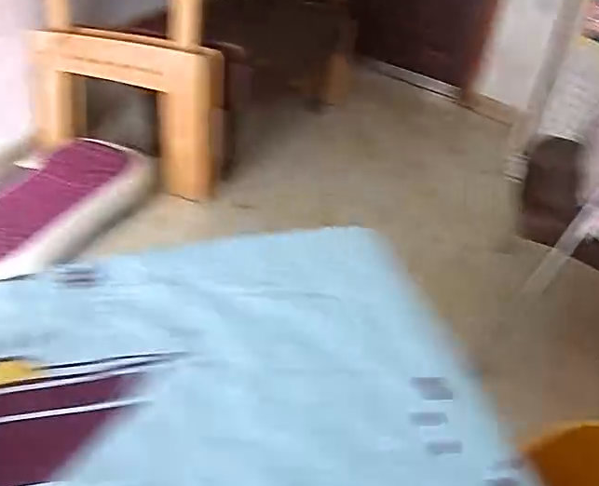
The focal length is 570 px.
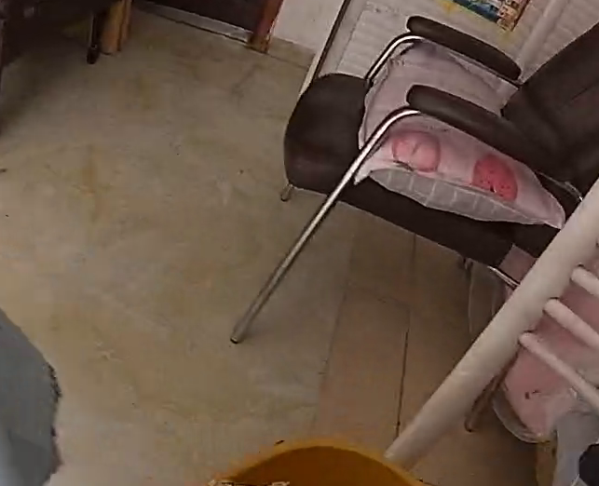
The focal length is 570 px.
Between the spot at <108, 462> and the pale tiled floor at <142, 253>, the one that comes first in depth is the spot at <108, 462>.
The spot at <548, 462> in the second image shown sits 0.91 m from the camera.
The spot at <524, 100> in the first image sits 2.57 m from the camera.
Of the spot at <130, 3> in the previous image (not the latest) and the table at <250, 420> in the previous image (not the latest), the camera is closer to the table at <250, 420> in the previous image (not the latest).
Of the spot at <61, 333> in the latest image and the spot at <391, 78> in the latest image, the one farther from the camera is the spot at <391, 78> in the latest image.
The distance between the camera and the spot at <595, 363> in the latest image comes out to 0.95 m.
